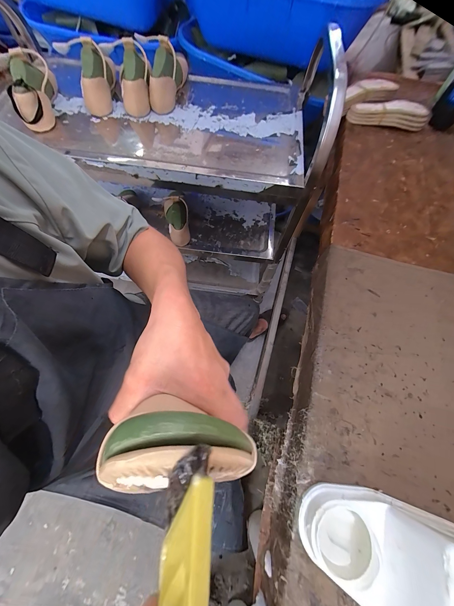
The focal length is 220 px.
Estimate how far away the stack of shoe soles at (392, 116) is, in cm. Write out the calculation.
Opposite edges: (349, 108), (429, 118)
Physical span across the view ≈ 23.6 cm
Span in the image = √((429 − 349)² + (118 − 108)²) = 81 px
Depth = focal length × physical span / span in the image = 220 × 23.6 / 81 = 64.1 cm
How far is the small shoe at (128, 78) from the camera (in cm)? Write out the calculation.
Opposite edges: (118, 39), (148, 114)
Physical span across the view ≈ 20.3 cm
Span in the image = √((148 − 118)² + (114 − 39)²) = 81 px
Depth = focal length × physical span / span in the image = 220 × 20.3 / 81 = 55.1 cm
